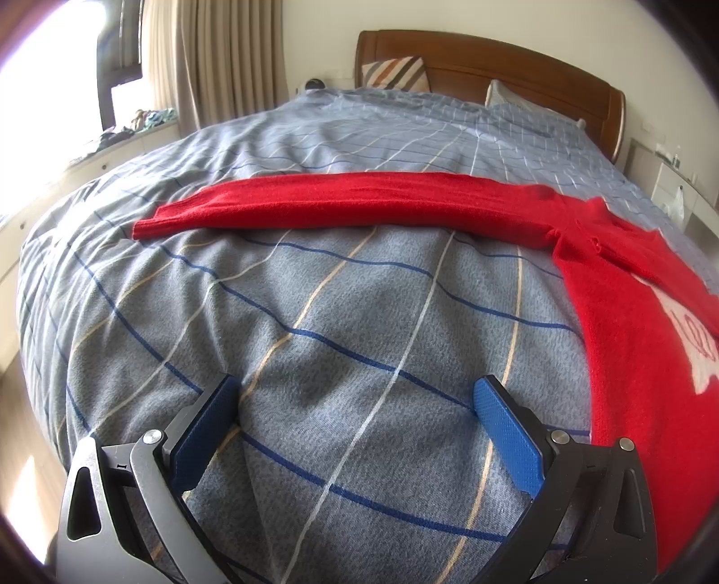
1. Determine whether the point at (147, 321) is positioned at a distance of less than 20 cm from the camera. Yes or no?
yes
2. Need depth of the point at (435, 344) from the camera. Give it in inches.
The point at (435, 344) sits about 4.2 in away.
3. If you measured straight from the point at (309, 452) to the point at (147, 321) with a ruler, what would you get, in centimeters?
Straight line: 9.7 cm.
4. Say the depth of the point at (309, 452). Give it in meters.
Maybe 0.077 m.
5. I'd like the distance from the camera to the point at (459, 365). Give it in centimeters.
Depth: 9.9 cm.
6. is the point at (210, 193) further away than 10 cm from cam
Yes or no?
yes
